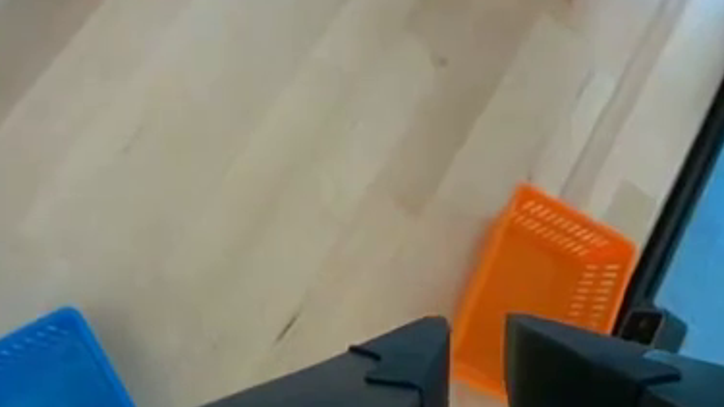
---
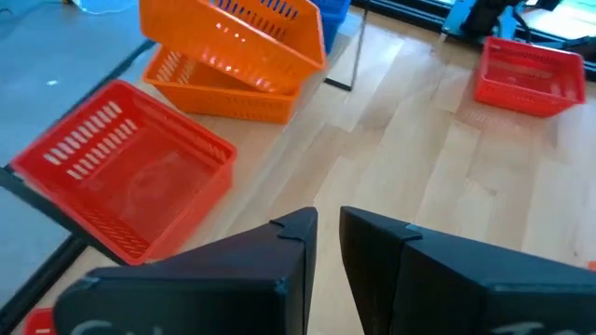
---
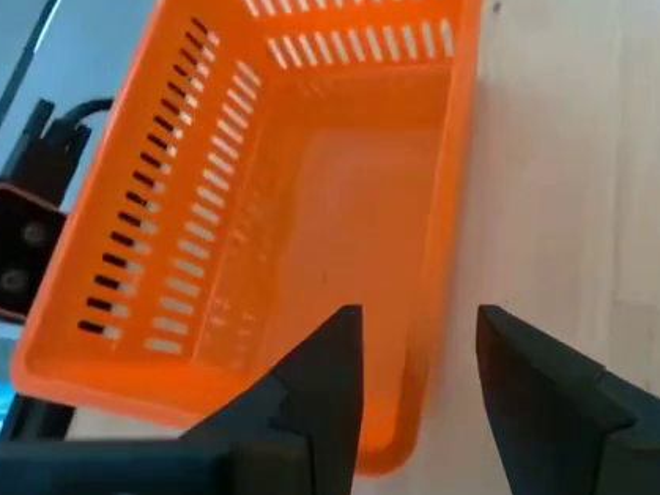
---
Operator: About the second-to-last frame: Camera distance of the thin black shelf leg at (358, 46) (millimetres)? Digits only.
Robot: 609
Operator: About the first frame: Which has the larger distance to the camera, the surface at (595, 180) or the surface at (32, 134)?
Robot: surface at (595, 180)
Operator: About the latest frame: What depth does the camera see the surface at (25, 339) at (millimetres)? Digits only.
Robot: 142
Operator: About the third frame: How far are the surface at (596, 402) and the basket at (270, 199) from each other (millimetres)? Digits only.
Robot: 158
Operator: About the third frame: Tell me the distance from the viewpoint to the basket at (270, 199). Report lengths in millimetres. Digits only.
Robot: 203
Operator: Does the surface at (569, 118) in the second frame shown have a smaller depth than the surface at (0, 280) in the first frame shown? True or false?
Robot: false
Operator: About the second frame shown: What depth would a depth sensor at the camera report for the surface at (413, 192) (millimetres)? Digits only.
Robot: 452
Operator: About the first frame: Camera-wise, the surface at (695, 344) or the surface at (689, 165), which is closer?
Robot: surface at (689, 165)
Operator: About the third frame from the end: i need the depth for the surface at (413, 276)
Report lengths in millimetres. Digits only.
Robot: 493
